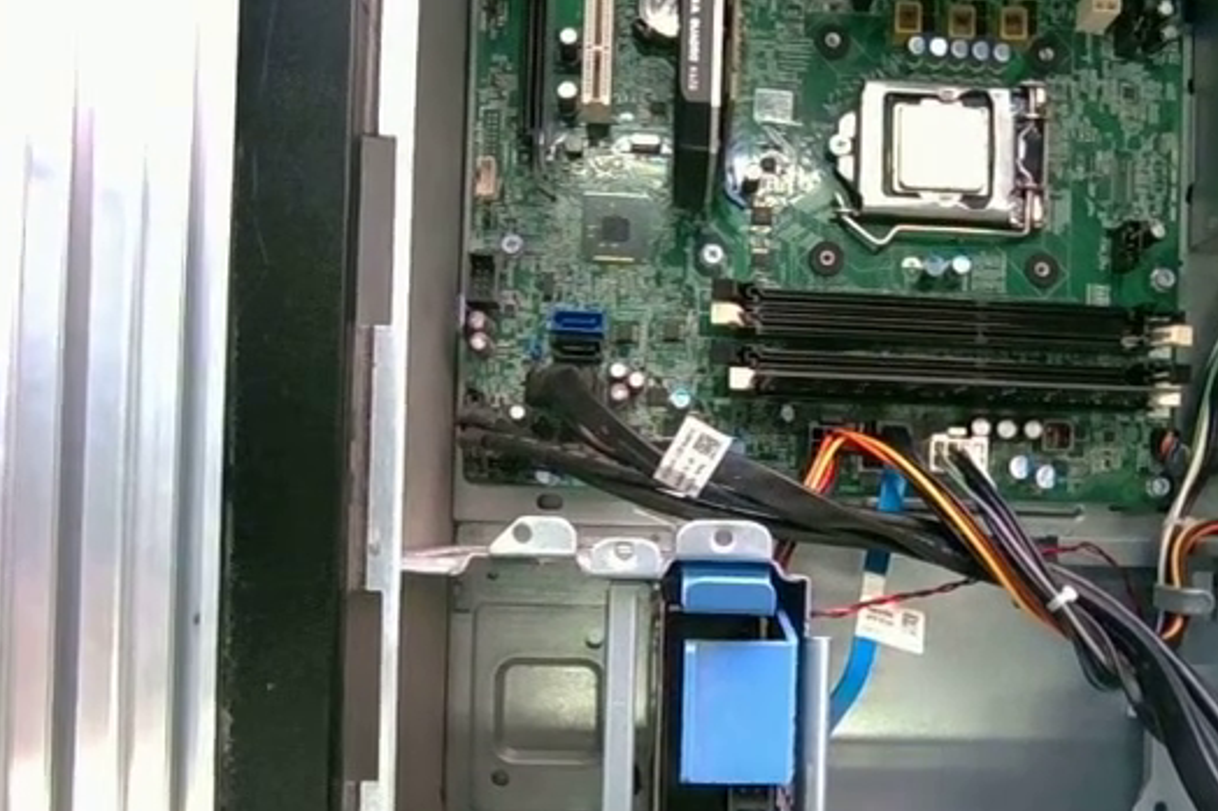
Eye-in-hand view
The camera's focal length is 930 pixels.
For this image, determine the depth of the motherboard.
Options: 30.9 cm | 52.3 cm | 18.3 cm
30.9 cm
Longest side of the processor socket — how long?
Options: 7.2 cm | 10.2 cm
7.2 cm
Tell me the width of the processor socket in the real world.
Options: 4.6 cm | 1.0 cm | 2.8 cm | 1.7 cm
4.6 cm
Estimate the distance from the camera to the blue bracket at pixel x=738, y=679.
Options: 16.7 cm | 11.9 cm
16.7 cm
